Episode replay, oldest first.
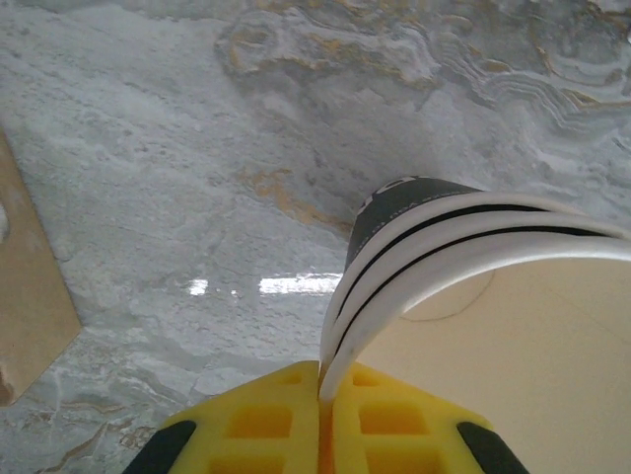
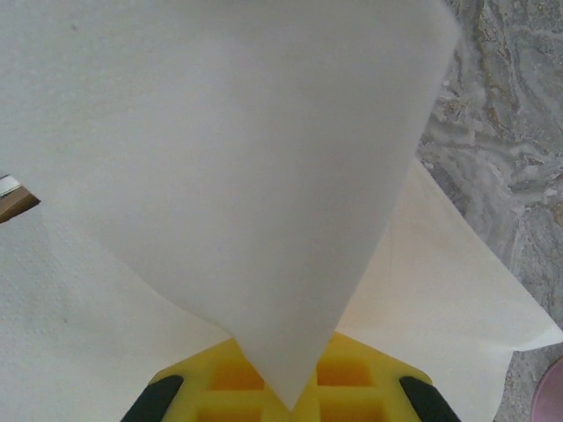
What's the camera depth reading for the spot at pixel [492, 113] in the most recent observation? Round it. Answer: ~27 centimeters
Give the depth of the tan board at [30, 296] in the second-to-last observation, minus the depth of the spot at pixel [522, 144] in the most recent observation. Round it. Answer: -10 centimeters
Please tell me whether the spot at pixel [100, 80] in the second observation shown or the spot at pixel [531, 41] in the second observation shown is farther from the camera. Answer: the spot at pixel [531, 41] in the second observation shown
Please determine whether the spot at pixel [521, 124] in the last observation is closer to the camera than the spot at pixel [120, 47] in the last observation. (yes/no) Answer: no
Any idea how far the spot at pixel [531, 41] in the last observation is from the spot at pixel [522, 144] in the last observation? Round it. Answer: ~8 centimeters
